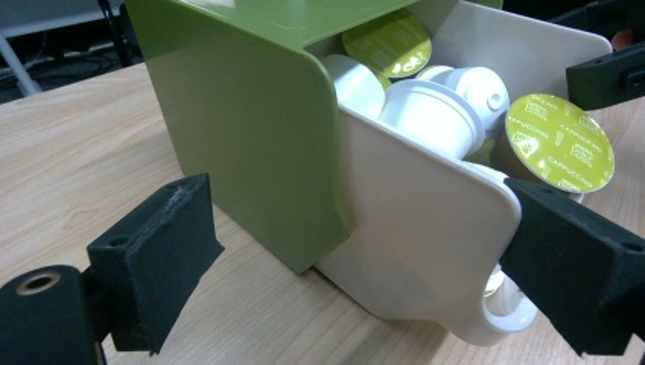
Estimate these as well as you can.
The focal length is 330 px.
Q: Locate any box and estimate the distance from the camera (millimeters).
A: (244,114), 136 mm
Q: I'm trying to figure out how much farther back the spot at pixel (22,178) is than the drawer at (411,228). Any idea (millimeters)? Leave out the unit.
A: 139
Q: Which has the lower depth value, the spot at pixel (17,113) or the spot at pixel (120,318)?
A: spot at pixel (120,318)
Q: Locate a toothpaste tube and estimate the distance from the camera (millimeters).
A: no toothpaste tube in this image
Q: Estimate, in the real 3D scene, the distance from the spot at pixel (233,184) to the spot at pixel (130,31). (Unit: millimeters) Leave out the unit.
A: 960
